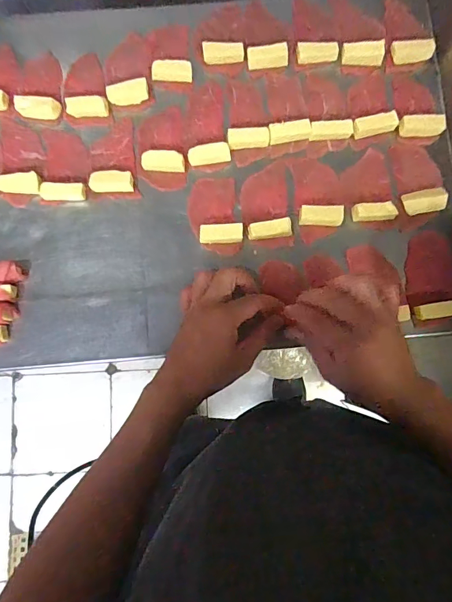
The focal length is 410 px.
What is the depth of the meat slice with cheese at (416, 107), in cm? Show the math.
Edges: (406, 76), (406, 138)
True size ≈ 7.4 cm
Size in the image = 138 - 76 = 62 px
Distance from the camera = focal length · true size / size in the image = 410 · 7.4 / 62 = 48.9 cm
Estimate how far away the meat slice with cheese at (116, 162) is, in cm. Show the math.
Edges: (123, 118), (130, 196)
True size ≈ 9.1 cm
Size in the image = √((130 - 123)² + (196 - 118)²) = 78 px
Distance from the camera = focal length · true size / size in the image = 410 · 9.1 / 78 = 47.8 cm
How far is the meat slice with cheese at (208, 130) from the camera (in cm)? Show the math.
Edges: (203, 85), (213, 166)
True size ≈ 9.7 cm
Size in the image = √((213 - 203)² + (166 - 85)²) = 82 px
Distance from the camera = focal length · true size / size in the image = 410 · 9.7 / 82 = 48.5 cm
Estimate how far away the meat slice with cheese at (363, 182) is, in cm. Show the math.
Edges: (369, 147), (381, 202)
True size ≈ 6.4 cm
Size in the image = √((381 - 369)² + (202 - 147)²) = 56 px
Distance from the camera = focal length · true size / size in the image = 410 · 6.4 / 56 = 46.9 cm
